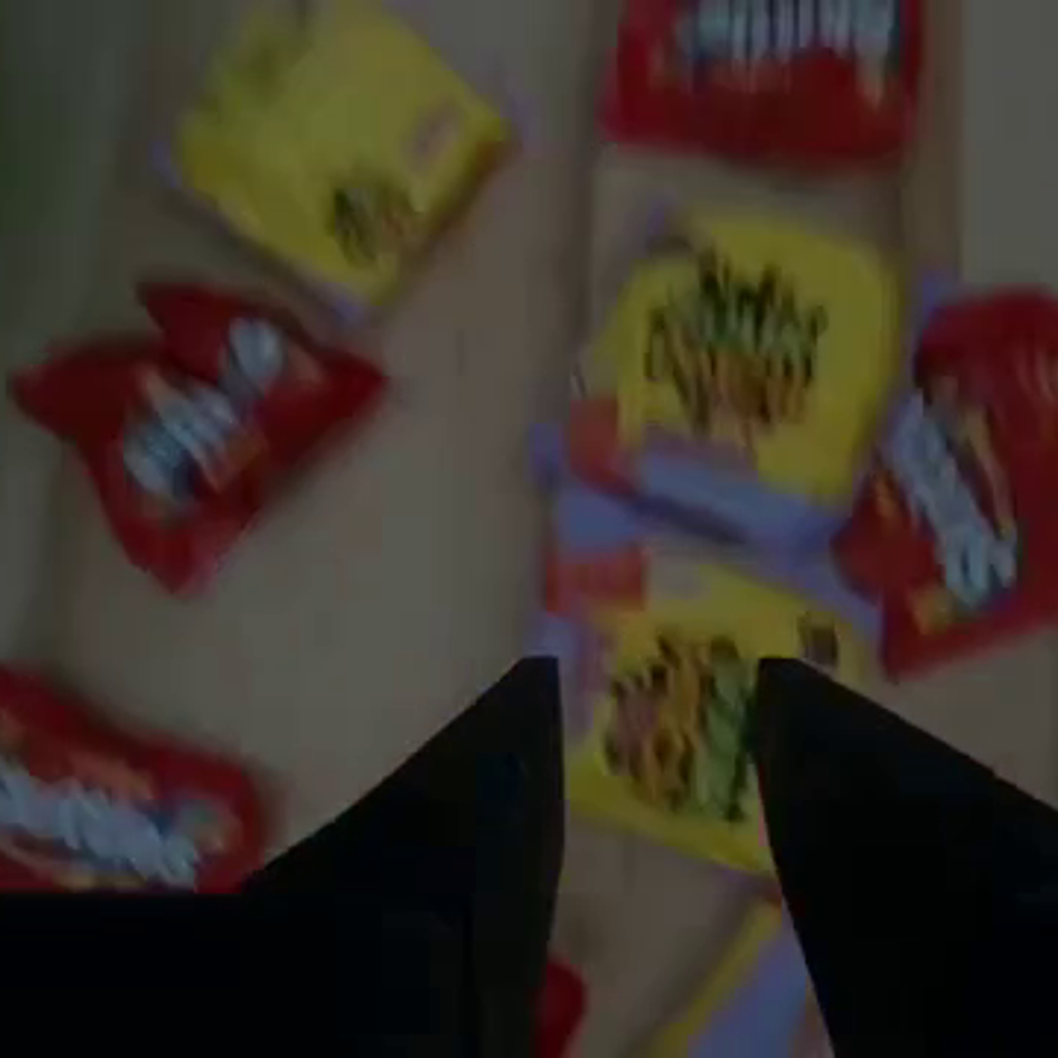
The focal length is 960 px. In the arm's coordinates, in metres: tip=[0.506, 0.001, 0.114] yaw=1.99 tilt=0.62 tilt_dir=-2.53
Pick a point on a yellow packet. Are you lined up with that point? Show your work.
Yellow packet: pixel (656, 706)
Where the gripper would land if lowered straight down: (693, 732)
Gap right in the image ≈ -0.007 m
Gap up in the image ≈ 0.005 m
Image right, in the arm's axes = (cos(yaw), sin(yaw)) = (cos(1.99), sin(1.99)) = (-0.407, 0.913)
Image up, in the arm's axes = (-sin(yaw), cos(yaw)) = (-0.913, -0.407)
Move = gap right × image right + gap up × image up = -0.007 × (-0.407, 0.913) + 0.005 × (-0.913, -0.407) = (-0.002, -0.008) m
Goal = tip + move = (0.506, 0.001) + (-0.002, -0.008) = (0.504, -0.007) m
Length of the move = √((-0.002)² + (-0.008)²) = 0.008 m
Lined up (within 0.02 m)? 0.008 < 0.02, so yes
